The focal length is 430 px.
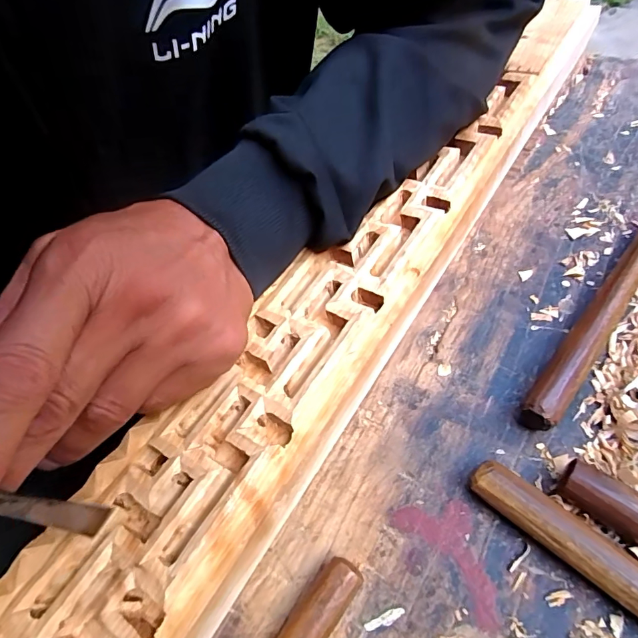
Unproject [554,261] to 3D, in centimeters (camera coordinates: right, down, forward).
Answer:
(14.3, -3.5, 25.2)

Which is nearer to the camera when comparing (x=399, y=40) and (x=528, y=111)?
(x=399, y=40)

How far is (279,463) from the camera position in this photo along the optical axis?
191 millimetres

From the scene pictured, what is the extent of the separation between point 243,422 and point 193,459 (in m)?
0.027

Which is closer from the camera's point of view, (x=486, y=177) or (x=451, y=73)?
(x=451, y=73)

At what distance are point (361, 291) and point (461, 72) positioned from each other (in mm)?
144

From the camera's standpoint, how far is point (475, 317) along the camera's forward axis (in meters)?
0.240

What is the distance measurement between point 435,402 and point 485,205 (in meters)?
0.150

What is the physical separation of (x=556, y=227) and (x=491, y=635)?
22.6 cm

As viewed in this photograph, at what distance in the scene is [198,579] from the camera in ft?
0.559

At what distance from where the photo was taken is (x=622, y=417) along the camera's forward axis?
0.188 meters

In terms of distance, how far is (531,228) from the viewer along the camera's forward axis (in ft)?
0.888

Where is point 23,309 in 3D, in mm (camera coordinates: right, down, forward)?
(-94, -3, 145)

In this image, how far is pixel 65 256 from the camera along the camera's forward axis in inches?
6.13

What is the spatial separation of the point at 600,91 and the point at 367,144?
0.832 ft

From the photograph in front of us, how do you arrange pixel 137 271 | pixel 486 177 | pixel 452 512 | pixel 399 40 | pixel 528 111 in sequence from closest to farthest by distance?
pixel 137 271
pixel 452 512
pixel 399 40
pixel 486 177
pixel 528 111

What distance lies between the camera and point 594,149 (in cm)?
30.4

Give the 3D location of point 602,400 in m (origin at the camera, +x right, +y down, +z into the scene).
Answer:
(0.136, 0.039, 0.198)

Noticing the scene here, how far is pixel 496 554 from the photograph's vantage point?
0.569 feet

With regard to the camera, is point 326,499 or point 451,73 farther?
point 451,73

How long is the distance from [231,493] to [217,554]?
23mm

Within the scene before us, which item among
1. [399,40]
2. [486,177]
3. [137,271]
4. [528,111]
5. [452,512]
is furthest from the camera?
[528,111]

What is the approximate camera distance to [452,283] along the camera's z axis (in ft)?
0.845
